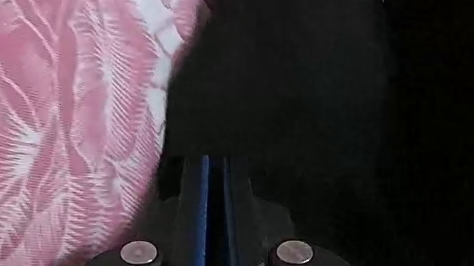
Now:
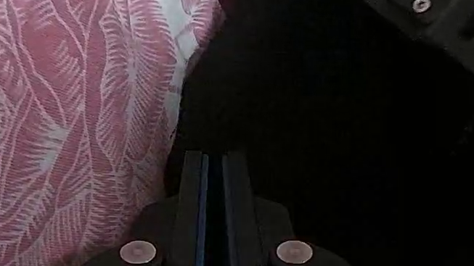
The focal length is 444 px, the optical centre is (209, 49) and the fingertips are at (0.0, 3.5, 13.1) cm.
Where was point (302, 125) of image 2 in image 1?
[295, 116]
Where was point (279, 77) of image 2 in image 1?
[267, 67]
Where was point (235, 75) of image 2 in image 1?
[221, 68]
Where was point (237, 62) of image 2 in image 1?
[228, 58]
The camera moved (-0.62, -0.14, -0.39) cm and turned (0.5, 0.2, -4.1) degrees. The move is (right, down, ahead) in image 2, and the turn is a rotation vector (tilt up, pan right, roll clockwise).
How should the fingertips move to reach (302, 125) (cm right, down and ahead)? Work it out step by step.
In image 1: (295, 116)
Lens distortion: too large to triangulate
Estimated depth ≈ 14.0 cm
Right of the camera = (x − centre x) × depth / focal length = (302 − 209) × 14.0 / 444 = 2.9 cm
Down from the camera = (y − centre y) × depth / focal length = (125 − 49) × 14.0 / 444 = 2.4 cm
Offset = (right, down, depth) − fingertips = (2.9, 2.4, 14.0) − (0.0, 3.5, 13.1) = (2.9, -1.1, 0.9) cm
Is that point where the fingertips would close? maybe
